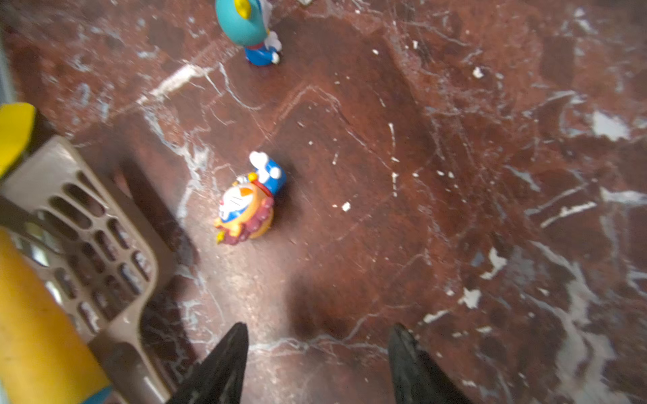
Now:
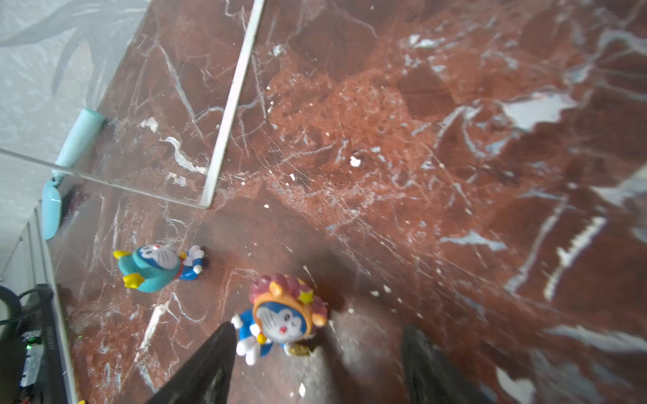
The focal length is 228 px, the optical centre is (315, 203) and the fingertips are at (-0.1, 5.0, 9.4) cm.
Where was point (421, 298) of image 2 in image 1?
[471, 192]
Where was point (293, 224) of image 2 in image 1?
[395, 84]
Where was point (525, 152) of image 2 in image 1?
[586, 146]
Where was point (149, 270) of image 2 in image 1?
[255, 11]
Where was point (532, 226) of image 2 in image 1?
[560, 189]
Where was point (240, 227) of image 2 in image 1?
[336, 51]
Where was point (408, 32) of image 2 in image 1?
[579, 4]
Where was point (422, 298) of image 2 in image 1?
[472, 193]
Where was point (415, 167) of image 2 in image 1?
[518, 109]
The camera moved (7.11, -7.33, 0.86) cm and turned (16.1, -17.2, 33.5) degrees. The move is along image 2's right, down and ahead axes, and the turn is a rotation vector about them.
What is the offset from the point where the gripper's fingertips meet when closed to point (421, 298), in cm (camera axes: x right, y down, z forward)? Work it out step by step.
Same point in image 1: (471, 192)
Lens distortion: small
With the camera's turn undone = (471, 192) rotated by (-16.1, 17.2, -33.5) degrees = (563, 129)
Shift in y = 129 - 298 = -169 px
Pixels from centre = 129 - 203 = -74 px
Depth = (focal length * move down - pixels from centre * move ahead) / shift = (228 * (-7.33) - (-74) * 0.86) / (-169) = (-1671.24 - (-63.64)) / (-169) = -1607.6 / (-169) = 9.5 cm
Right of the camera: about 4.5 cm
Down from the camera: about 3.8 cm
From the fingertips = (right, down, depth) - fingertips = (4.5, 3.8, 9.5) - (-0.1, 5.0, 9.4) = (4.6, -1.2, 0.1) cm
Would closing now pinch that exact spot? maybe
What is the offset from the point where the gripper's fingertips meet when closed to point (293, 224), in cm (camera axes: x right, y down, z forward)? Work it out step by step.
Same point in image 1: (395, 84)
Lens distortion: small
With the camera's turn undone = (395, 84) rotated by (-16.1, 17.2, -33.5) degrees = (398, 104)
Shift in y = 104 - 224 = -120 px
Pixels from centre = 104 - 203 = -99 px
Depth = (focal length * move down - pixels from centre * move ahead) / shift = (228 * (-7.33) - (-99) * 0.86) / (-120) = (-1671.24 - (-85.14)) / (-120) = -1586.1 / (-120) = 13.2 cm
Right of the camera = (x - centre x) * depth / focal length = (293 - 315) * 13.2 / 228 = -1.3 cm
Down from the camera = (y - centre y) * depth / focal length = (224 - 203) * 13.2 / 228 = 1.2 cm
From the fingertips = (right, down, depth) - fingertips = (-1.3, 1.2, 13.2) - (-0.1, 5.0, 9.4) = (-1.2, -3.8, 3.8) cm
Would closing now pinch that exact spot? no
